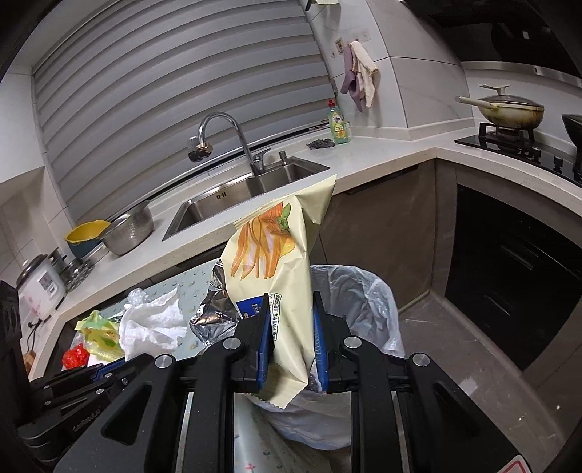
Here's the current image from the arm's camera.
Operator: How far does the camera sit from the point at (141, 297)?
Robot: That's 45.6 cm.
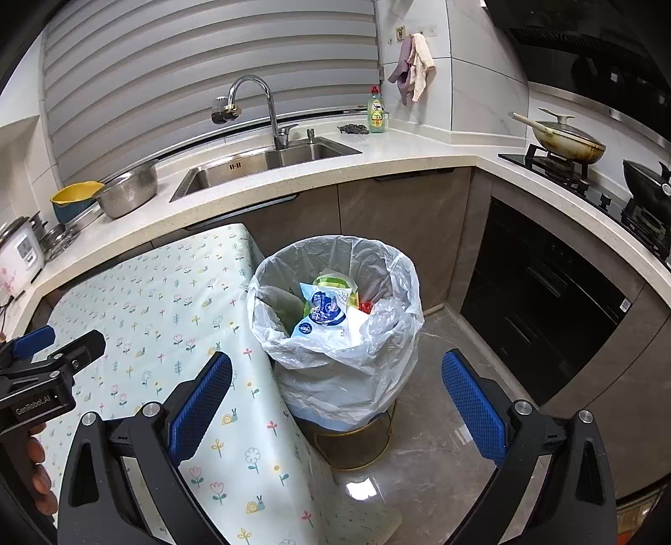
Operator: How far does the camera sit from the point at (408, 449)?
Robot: That's 78.2 cm.
